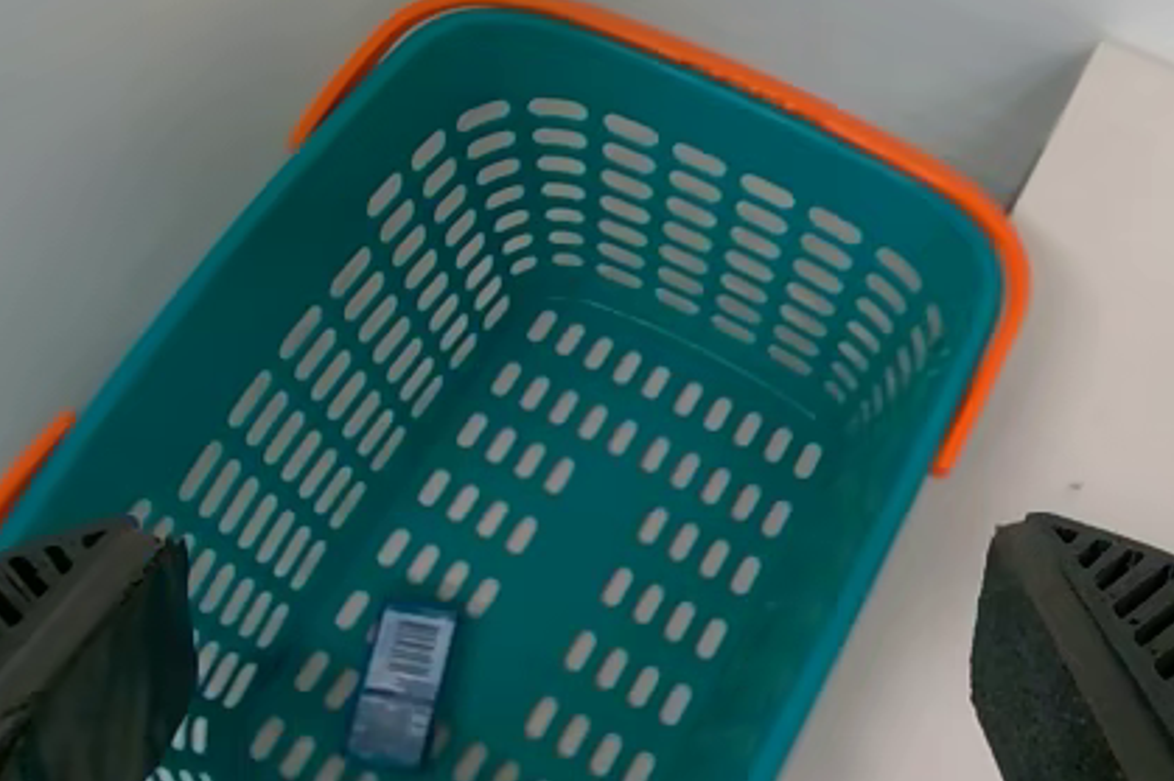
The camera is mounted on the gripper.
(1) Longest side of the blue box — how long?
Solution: 0.074 m.
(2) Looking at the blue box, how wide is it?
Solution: 0.036 m.
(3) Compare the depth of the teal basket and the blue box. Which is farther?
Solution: The blue box.
